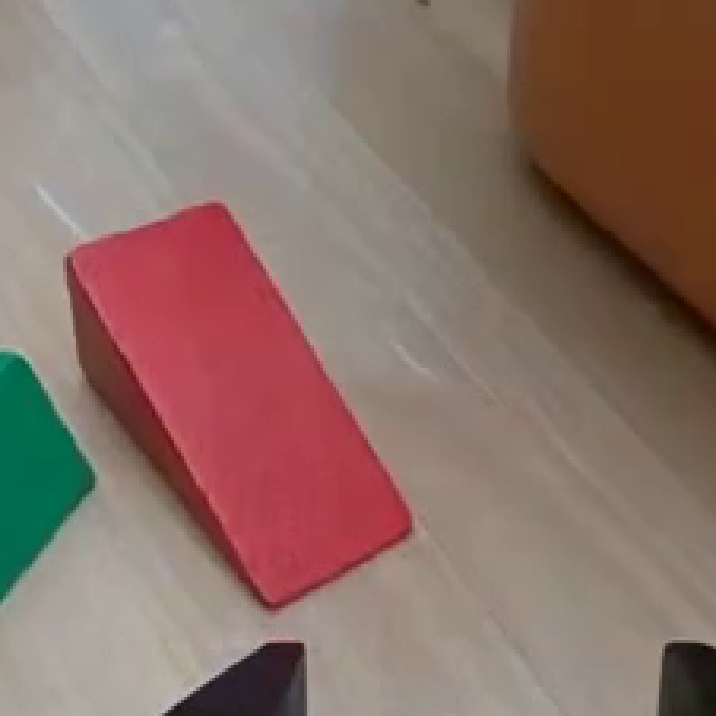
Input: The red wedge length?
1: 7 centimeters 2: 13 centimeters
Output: 1
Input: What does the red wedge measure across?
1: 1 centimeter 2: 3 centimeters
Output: 2
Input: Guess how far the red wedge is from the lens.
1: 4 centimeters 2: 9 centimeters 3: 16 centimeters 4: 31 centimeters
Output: 3
